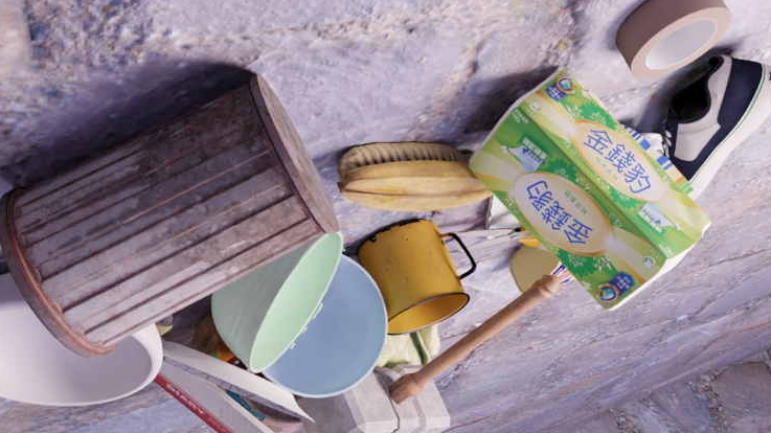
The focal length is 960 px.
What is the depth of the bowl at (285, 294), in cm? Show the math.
Endpoints: (212, 320), (344, 246)
Actual size ≈ 13.9 cm
Size in the image = √((344 − 212)² + (320 − 246)²) = 151 px
Depth = focal length × actual size ÷ size in the image = 960 × 13.9 ÷ 151 = 88.4 cm
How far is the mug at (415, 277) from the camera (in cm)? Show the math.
Endpoints: (399, 222), (442, 321)
Actual size ≈ 11.6 cm
Size in the image = √((442 − 399)² + (321 − 222)²) = 108 px
Depth = focal length × actual size ÷ size in the image = 960 × 11.6 ÷ 108 = 103.1 cm
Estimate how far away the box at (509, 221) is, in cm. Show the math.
Endpoints: (486, 220), (662, 138)
Actual size ≈ 21.8 cm
Size in the image = √((662 − 486)² + (220 − 138)²) = 194 px
Depth = focal length × actual size ÷ size in the image = 960 × 21.8 ÷ 194 = 107.9 cm
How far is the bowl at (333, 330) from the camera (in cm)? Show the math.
Endpoints: (372, 277), (293, 393)
Actual size ≈ 14.5 cm
Size in the image = √((372 − 293)² + (393 − 277)²) = 140 px
Depth = focal length × actual size ÷ size in the image = 960 × 14.5 ÷ 140 = 99.4 cm
